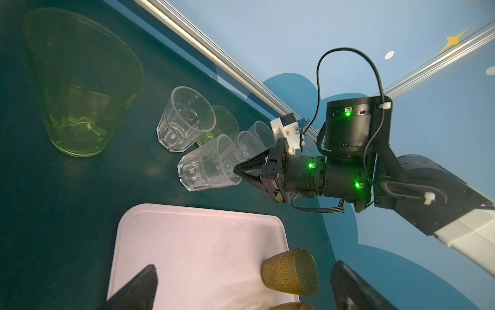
Your fingertips get to the brown dimpled tumbler at pixel (289, 272) if you move the hand 82 mm to the right, 218 mm down and 137 mm forward.
